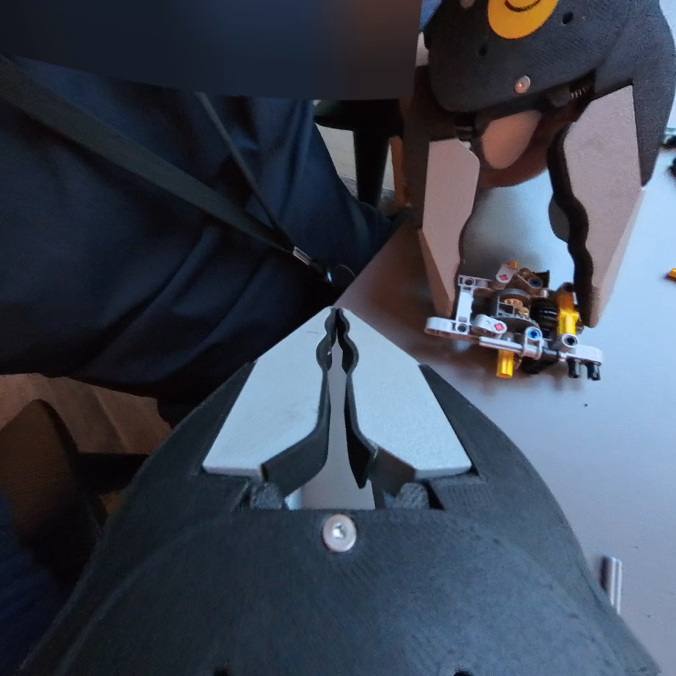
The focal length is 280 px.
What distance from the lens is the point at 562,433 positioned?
143 millimetres

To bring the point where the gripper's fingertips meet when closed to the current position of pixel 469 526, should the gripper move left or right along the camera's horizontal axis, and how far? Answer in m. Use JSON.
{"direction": "right", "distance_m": 0.024}

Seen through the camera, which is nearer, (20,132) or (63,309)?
(20,132)

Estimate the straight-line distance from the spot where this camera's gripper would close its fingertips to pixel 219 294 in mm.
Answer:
105

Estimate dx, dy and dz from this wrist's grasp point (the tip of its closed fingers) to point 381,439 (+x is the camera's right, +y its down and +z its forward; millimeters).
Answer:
(11, 39, -82)

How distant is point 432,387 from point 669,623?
136 mm

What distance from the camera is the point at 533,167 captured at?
0.17m

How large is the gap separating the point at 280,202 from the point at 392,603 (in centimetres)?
23.1

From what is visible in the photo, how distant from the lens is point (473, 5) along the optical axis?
119 millimetres

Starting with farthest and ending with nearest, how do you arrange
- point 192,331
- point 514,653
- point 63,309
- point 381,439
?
point 192,331 → point 63,309 → point 381,439 → point 514,653

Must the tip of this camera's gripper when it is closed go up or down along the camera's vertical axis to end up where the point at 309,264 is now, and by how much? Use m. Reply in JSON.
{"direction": "up", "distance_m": 0.044}

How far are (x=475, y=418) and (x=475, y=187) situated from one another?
12.0 cm

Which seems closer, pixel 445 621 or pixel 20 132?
pixel 445 621

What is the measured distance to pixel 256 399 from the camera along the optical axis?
0.08m

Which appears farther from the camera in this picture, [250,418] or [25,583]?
[25,583]

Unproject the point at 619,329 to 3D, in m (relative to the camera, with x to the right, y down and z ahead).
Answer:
(0.156, -0.005, 0.157)

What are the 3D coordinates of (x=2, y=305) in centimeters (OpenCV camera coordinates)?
(-16.9, -1.6, 14.3)

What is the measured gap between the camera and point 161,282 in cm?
18.7

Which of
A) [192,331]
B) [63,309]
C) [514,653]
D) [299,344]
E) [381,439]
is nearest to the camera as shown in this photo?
[514,653]

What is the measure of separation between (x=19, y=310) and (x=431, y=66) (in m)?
0.24

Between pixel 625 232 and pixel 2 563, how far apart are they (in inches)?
15.18

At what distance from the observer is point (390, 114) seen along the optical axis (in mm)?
325

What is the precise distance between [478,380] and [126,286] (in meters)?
0.22

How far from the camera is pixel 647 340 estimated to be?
151mm

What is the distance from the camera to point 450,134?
0.14 metres

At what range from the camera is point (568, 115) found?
0.442ft

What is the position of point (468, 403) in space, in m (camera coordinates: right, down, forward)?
(0.037, 0.019, 0.081)
